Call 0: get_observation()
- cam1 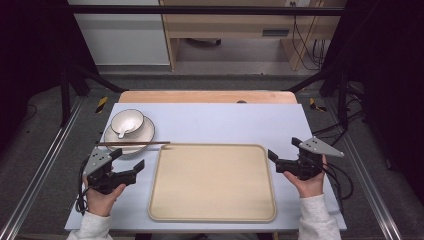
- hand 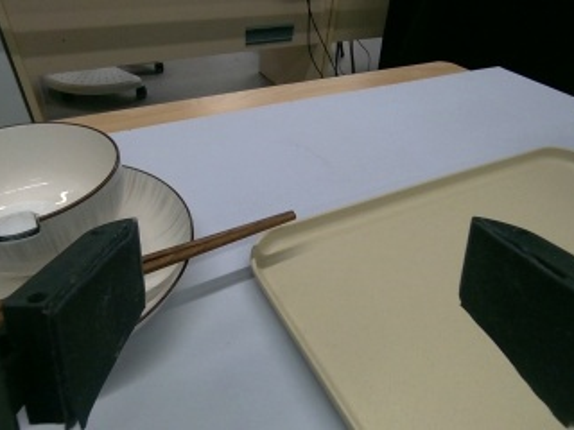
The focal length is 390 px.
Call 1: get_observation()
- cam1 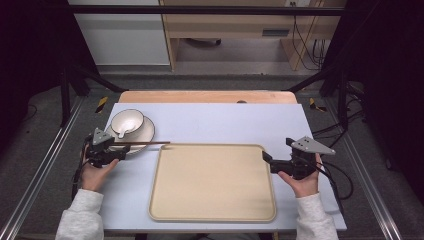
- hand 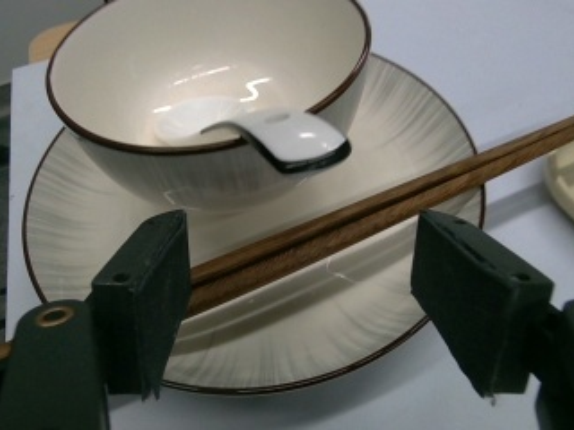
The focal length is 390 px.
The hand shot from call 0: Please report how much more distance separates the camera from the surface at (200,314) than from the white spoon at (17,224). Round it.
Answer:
8 centimetres
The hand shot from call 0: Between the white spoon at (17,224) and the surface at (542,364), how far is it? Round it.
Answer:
19 centimetres
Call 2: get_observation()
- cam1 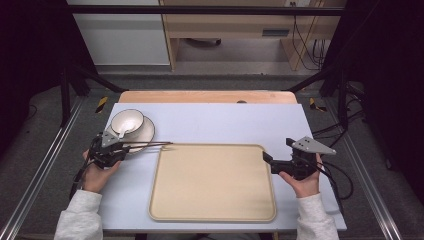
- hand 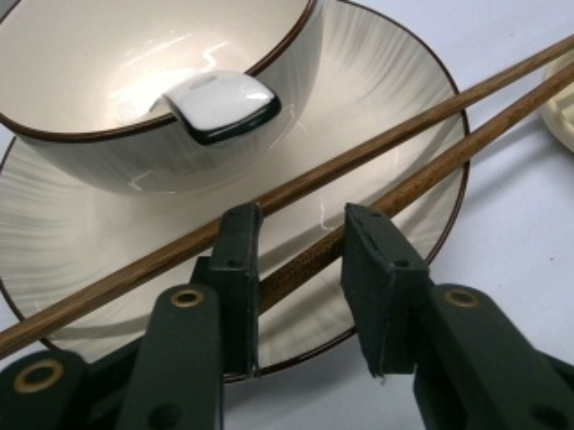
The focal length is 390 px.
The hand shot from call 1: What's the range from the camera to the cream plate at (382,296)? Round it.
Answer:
14 centimetres
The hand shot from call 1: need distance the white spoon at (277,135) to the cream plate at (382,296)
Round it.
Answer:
8 centimetres
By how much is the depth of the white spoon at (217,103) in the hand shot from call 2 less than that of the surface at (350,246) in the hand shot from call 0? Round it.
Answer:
22 centimetres
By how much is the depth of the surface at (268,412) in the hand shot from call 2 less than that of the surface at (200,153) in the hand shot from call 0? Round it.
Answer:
26 centimetres
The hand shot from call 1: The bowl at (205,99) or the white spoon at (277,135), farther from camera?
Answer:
the bowl
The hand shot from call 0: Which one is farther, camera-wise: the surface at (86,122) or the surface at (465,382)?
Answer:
the surface at (86,122)
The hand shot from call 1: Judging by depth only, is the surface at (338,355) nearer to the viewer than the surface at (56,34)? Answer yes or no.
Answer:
yes
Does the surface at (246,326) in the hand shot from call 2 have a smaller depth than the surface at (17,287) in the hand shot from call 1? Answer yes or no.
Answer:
yes
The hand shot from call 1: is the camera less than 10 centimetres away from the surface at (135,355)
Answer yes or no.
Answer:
yes
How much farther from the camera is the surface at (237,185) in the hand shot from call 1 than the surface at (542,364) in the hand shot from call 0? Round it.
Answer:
5 centimetres
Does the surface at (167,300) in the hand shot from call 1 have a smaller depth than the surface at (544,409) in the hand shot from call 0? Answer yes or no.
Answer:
yes
